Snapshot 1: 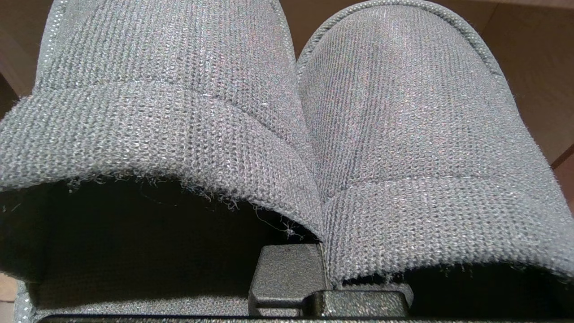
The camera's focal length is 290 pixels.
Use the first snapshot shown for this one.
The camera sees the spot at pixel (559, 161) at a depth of 62.1 cm.
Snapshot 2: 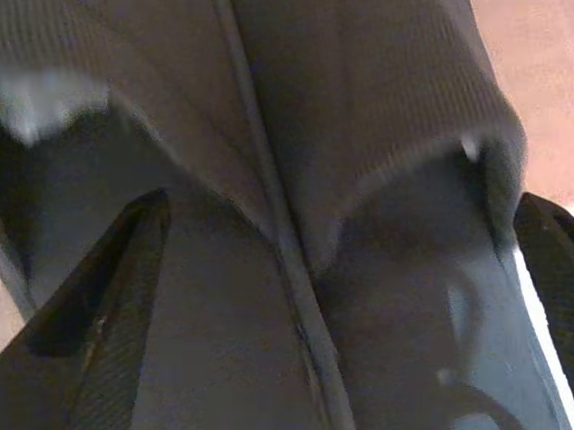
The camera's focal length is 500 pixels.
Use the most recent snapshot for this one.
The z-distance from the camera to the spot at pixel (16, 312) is 17.1 cm.
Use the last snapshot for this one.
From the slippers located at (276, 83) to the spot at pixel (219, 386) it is 10.6 cm.
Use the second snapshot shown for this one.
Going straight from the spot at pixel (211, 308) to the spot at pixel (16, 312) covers 6.6 cm.
